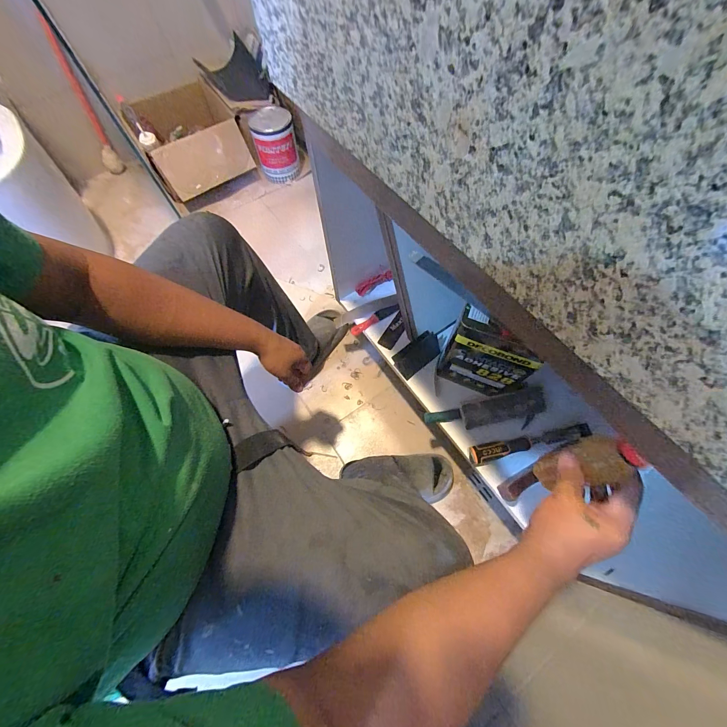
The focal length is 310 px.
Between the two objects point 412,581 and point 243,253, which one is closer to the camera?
point 412,581

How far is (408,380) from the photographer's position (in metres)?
0.759

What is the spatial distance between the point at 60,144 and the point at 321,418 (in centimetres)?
153.8

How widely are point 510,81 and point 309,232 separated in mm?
1205

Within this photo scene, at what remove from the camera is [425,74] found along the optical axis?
0.219 meters

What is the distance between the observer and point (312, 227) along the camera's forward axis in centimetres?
128.7

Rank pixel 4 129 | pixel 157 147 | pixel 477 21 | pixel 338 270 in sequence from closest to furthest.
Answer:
1. pixel 477 21
2. pixel 338 270
3. pixel 4 129
4. pixel 157 147

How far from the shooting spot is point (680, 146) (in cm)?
13.5

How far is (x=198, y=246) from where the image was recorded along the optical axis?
0.514 m

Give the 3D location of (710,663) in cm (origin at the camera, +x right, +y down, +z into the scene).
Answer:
(34.2, 29.6, 30.8)

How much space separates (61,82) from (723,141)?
74.72 inches

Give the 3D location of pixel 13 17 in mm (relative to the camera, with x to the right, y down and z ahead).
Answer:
(-1134, -1121, 1013)

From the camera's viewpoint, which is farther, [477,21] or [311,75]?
[311,75]

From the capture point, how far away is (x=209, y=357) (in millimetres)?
479

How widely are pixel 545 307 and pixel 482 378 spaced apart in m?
0.455

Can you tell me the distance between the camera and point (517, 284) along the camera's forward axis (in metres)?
0.254

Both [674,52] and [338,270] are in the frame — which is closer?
[674,52]

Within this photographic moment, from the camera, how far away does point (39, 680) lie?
145mm

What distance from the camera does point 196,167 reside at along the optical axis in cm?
123.0

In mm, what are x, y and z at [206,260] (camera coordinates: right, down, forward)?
(-258, -170, 512)

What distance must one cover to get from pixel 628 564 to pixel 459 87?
665mm

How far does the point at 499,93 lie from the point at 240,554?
443 millimetres

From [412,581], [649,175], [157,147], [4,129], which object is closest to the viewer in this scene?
[649,175]
